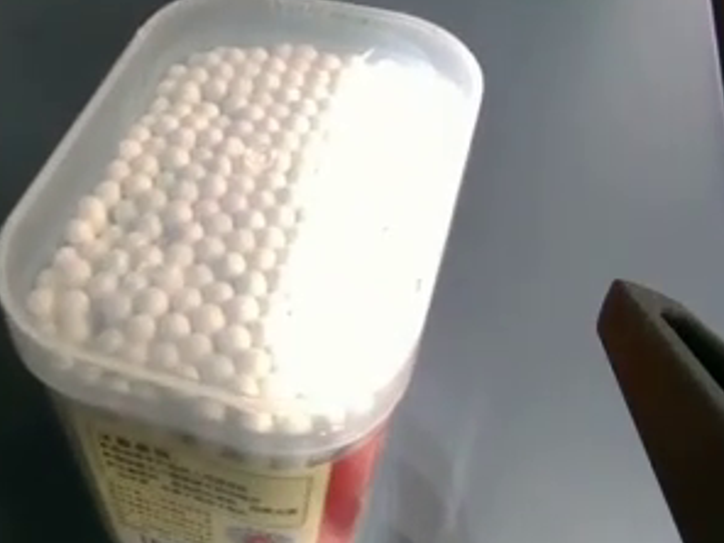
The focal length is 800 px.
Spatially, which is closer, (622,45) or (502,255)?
(502,255)

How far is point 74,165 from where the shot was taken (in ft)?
0.382

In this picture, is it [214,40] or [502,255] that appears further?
[502,255]

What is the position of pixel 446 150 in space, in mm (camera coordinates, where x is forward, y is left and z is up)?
(133, -13, 19)

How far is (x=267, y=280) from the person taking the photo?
0.108 meters

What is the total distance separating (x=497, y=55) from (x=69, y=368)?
0.217 metres

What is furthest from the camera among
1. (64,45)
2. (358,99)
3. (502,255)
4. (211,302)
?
(64,45)

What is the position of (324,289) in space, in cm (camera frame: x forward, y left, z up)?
(11.0, 0.6, -0.3)

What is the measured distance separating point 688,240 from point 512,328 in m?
0.058

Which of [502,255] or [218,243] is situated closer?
[218,243]

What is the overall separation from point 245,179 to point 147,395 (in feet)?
0.113

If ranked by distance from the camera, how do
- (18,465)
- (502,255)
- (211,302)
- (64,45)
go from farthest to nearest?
(64,45), (502,255), (18,465), (211,302)

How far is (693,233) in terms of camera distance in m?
0.232

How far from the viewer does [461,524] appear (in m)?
0.172

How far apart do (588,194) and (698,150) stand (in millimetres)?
40

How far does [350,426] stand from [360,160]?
0.136 feet

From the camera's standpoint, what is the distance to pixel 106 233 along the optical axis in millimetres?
110

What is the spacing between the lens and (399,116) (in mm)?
132

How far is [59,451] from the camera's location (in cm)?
17.5

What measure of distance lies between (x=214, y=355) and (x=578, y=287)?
13.7 centimetres

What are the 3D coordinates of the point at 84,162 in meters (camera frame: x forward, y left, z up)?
(0.118, 0.042, 0.017)

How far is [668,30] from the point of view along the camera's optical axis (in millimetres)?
294

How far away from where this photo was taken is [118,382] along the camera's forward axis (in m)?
0.101
